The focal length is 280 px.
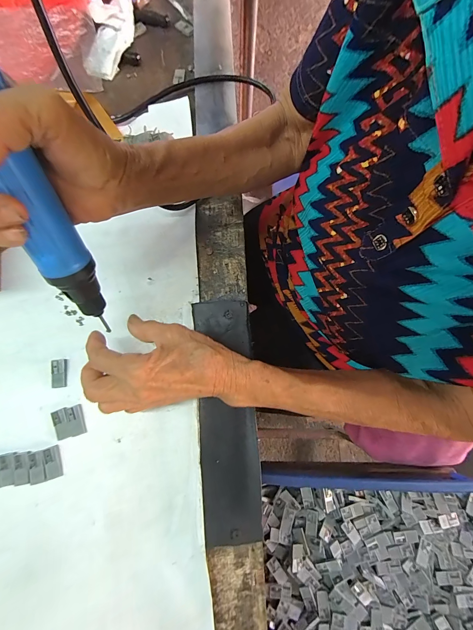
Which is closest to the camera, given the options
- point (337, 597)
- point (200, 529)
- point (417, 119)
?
point (417, 119)

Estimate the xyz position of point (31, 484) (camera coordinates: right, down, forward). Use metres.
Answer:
(-0.188, 0.155, 0.257)

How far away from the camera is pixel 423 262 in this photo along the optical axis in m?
0.18

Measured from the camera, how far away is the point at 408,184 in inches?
7.08

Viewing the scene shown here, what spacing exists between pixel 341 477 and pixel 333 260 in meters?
0.28

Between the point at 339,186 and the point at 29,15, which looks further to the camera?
the point at 29,15

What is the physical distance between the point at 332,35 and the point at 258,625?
450 millimetres

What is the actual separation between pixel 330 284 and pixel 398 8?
18.4 cm

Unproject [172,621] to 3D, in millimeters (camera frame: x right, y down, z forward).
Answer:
(-52, 250, 229)

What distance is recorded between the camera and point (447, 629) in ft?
1.08

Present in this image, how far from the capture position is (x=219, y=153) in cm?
23.5

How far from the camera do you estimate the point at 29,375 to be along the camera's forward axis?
0.936 feet

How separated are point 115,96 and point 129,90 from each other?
0.81 inches

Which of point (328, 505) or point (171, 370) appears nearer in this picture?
point (171, 370)

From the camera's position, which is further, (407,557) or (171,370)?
(407,557)

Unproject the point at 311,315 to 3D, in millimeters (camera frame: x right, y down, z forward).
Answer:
(89, 1, 331)

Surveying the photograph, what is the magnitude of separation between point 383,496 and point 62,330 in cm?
43.9

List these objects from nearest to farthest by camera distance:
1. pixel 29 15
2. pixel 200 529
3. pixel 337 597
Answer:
pixel 200 529
pixel 337 597
pixel 29 15

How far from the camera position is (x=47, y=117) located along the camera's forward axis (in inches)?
5.14

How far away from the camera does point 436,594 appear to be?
337mm

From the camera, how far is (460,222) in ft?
0.53

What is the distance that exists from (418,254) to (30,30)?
554mm

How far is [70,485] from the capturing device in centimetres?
25.8
